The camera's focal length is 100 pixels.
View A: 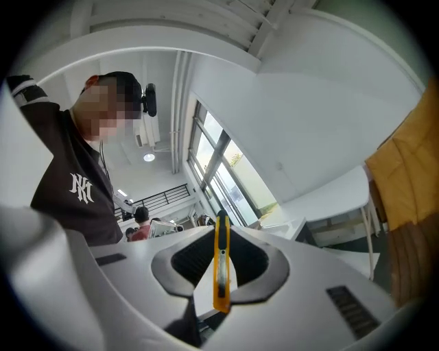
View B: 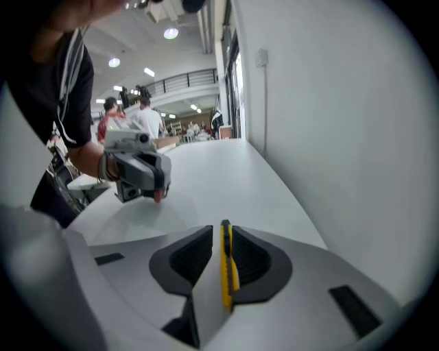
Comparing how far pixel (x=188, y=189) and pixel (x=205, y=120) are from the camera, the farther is pixel (x=205, y=120).
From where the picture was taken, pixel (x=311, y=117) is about 0.8 feet away.
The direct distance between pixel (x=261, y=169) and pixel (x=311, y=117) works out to 0.8 feet.
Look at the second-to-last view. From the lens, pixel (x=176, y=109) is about 10.9 feet away.
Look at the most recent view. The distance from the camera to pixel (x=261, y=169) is 1.1 feet.
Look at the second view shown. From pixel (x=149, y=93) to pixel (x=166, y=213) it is 24.5 feet.
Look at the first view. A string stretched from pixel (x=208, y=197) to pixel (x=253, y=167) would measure 12.3 feet.
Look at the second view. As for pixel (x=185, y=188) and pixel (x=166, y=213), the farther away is pixel (x=185, y=188).
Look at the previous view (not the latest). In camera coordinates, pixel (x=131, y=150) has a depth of 15.1 feet.
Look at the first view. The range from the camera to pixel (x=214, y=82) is 6.2 feet.
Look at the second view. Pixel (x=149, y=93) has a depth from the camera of 14.2 feet.
